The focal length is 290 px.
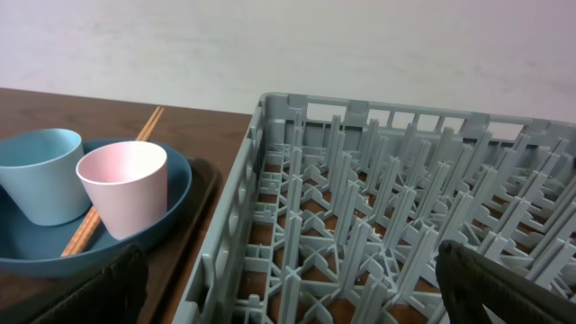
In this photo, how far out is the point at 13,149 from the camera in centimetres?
28.5

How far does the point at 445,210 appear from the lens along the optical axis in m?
0.36

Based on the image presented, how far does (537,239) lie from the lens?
1.098ft

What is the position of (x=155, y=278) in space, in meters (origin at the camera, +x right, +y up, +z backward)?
(-0.122, -0.110, -0.272)

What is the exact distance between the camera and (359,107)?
0.42 m

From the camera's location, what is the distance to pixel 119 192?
0.25m

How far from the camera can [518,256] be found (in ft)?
1.00

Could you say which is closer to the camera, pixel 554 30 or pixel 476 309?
pixel 476 309

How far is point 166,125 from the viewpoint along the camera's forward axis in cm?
53.7

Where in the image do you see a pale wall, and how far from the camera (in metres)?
(361, 45), 0.519 metres

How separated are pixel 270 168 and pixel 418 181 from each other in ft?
0.70

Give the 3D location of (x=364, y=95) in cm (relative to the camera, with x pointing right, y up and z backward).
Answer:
(15.4, 12.5, -56.4)

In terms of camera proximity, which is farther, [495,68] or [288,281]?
[495,68]

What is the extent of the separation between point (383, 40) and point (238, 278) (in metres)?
0.46

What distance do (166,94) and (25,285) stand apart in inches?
16.75

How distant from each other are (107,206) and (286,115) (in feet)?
0.84

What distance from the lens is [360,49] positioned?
521mm

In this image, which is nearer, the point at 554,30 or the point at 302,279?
the point at 302,279
